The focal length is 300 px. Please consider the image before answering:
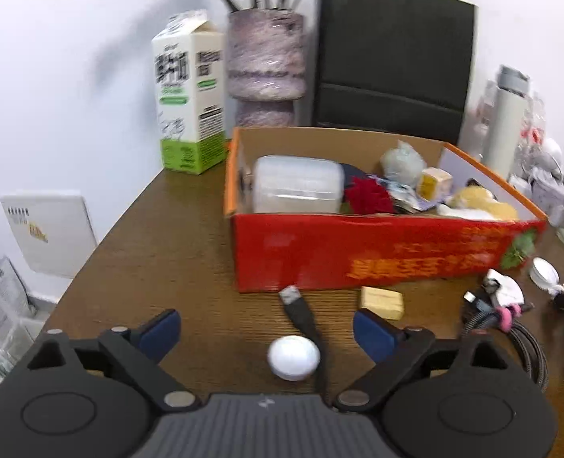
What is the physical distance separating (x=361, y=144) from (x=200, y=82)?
0.231 metres

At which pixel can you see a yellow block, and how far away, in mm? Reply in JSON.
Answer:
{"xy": [382, 302], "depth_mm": 206}

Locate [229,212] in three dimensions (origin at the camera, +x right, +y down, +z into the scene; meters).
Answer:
(-0.033, -0.010, 0.184)

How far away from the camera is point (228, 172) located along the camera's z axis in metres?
0.233

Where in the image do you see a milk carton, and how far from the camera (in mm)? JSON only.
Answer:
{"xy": [190, 92], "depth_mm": 335}

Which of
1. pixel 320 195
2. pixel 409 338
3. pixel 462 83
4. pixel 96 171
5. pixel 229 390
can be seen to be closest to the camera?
pixel 409 338

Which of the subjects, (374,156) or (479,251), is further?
(374,156)

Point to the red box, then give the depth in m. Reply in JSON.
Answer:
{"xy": [371, 251], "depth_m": 0.208}

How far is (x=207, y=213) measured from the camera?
31.7 centimetres

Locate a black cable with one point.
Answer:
[298,309]

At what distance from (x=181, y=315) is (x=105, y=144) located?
57.0 cm

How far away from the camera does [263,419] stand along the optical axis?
5.0 cm

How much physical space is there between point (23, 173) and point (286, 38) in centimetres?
81.2

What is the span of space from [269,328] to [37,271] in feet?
3.634

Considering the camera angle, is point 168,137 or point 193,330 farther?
point 168,137

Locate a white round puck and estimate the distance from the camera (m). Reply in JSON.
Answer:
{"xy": [293, 357], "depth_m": 0.165}

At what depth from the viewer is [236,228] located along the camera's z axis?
0.184 m

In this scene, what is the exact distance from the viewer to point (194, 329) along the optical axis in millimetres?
191

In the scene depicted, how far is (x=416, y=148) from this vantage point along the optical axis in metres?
0.403

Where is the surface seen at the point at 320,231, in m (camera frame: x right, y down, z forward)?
(0.025, 0.001, 0.191)

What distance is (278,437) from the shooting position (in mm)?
44

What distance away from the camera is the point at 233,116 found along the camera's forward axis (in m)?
0.497
